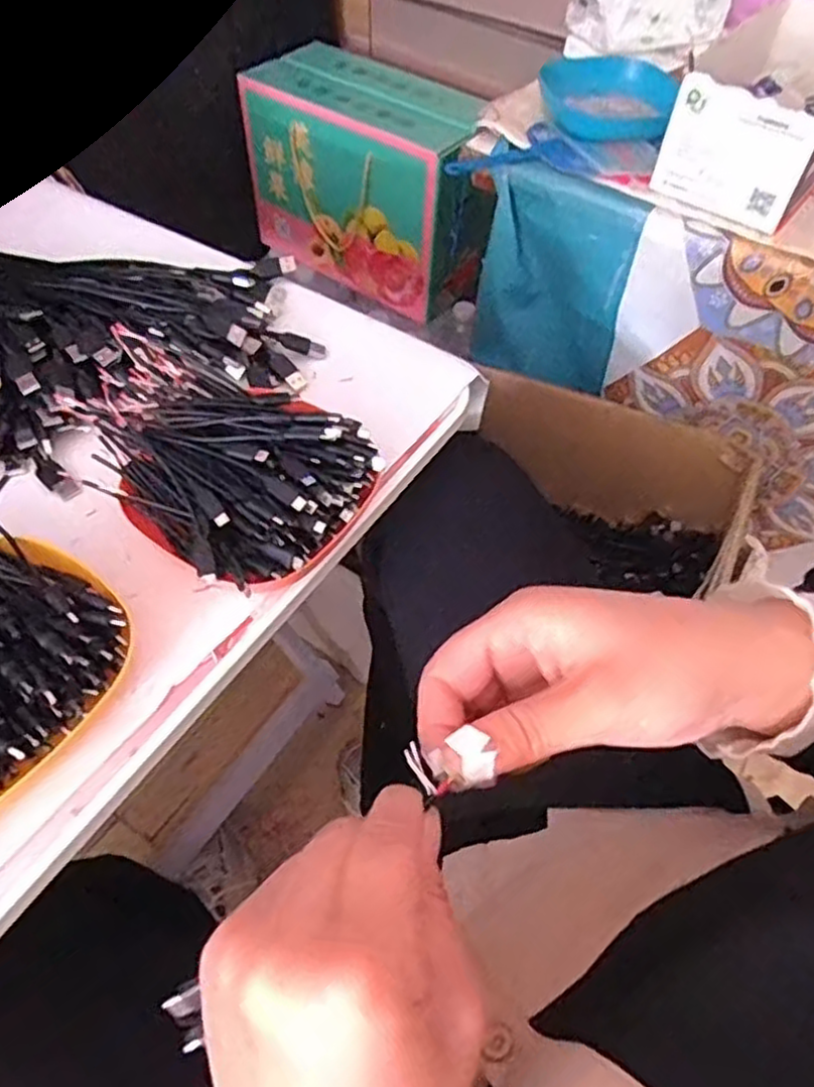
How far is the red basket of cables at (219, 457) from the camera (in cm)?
42.9
